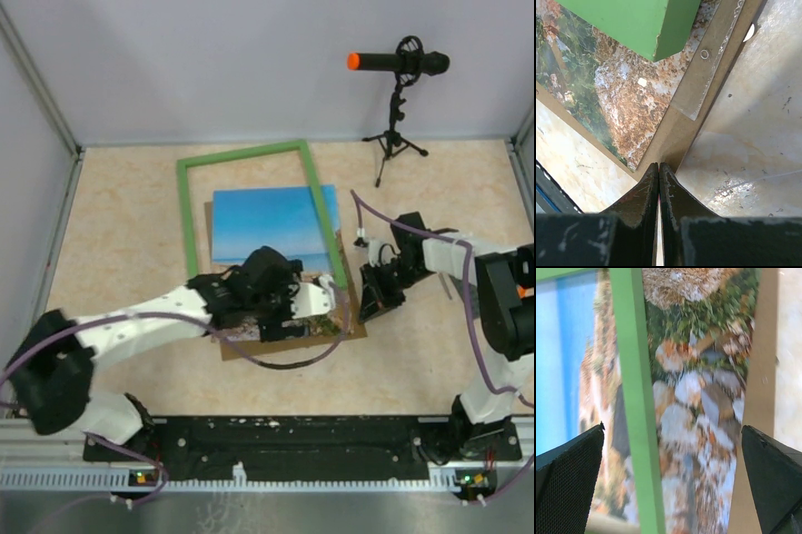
(1) From the camera, how far is the spot at column 726, row 83?
Solution: Approximately 10.1cm.
(2) Looking at this photo, what's the depth of the spot at column 665, row 40?
Solution: I'd say 8.2cm.
(3) the spot at column 700, row 129 further than 20cm from cam
Write 1 for yes and 0 for no.
Solution: 0
(4) Give me the range from the camera to the spot at column 716, row 14.
Solution: 8.8cm.
(5) Tell me the depth offset from the spot at column 575, row 149 to the spot at column 553, row 208.
Solution: The spot at column 553, row 208 sits 12.7cm further back.
(6) depth of the spot at column 567, row 183
Solution: I'd say 28.1cm.
